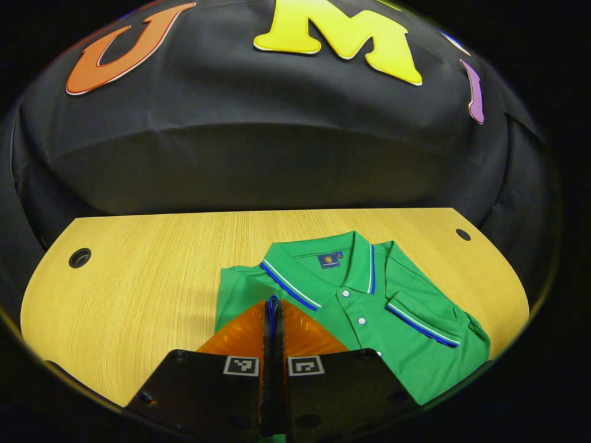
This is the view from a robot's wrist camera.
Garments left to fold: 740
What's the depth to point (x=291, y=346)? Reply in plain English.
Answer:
The depth of point (x=291, y=346) is 3.2 inches.
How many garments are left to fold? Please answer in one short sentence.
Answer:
There are 740 garments left to fold.
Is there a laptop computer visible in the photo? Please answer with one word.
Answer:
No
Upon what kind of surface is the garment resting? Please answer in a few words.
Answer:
A light wooden tabletop.
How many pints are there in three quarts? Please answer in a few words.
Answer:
Six pints.
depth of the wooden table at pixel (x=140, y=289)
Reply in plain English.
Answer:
The estimated depth of the wooden table at pixel (x=140, y=289) from the camera is 6.5 inches.
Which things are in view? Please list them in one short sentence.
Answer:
In view are a green polo shirt, a wooden table, a black backdrop with colourful letters, and a gripper with orange and black parts.
